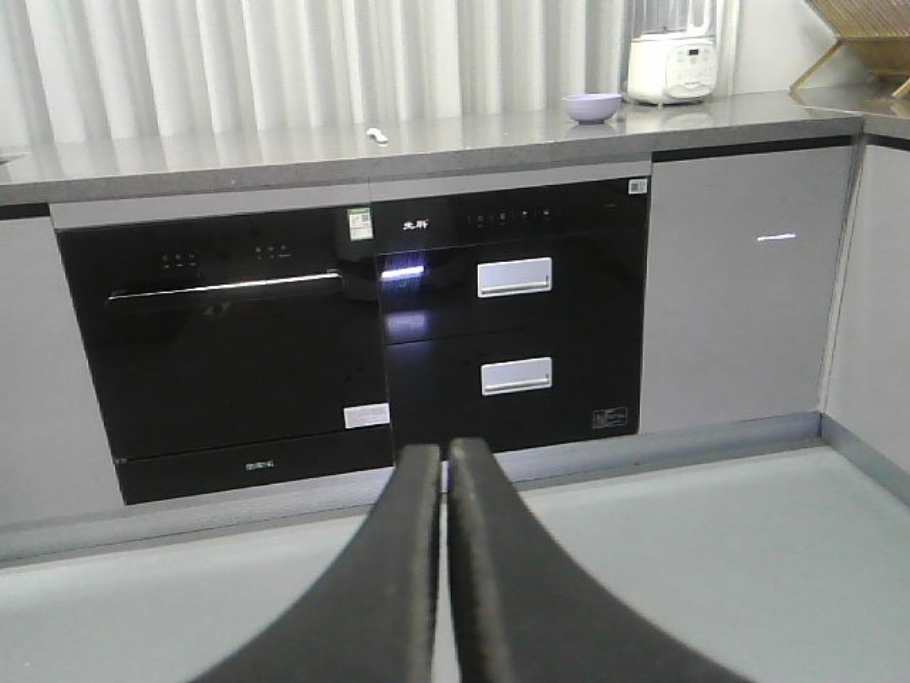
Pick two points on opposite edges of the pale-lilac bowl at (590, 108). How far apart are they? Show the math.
Physical span ≈ 11.7 cm
Edge pixels: (567, 110), (619, 107)
Span in pixels = √((619 − 567)² + (110 − 107)²) = 52 px
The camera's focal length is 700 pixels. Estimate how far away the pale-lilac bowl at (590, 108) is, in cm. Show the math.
Depth = focal length × physical span ÷ span in pixels = 700 × 11.7 ÷ 52 = 157.5 cm
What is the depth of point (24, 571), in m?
1.534
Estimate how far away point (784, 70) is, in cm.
208.8
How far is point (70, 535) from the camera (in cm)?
156.4
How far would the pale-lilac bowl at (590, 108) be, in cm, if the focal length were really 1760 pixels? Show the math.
Depth = focal length × physical span ÷ span in pixels = 1760 × 11.7 ÷ 52 = 396.0 cm
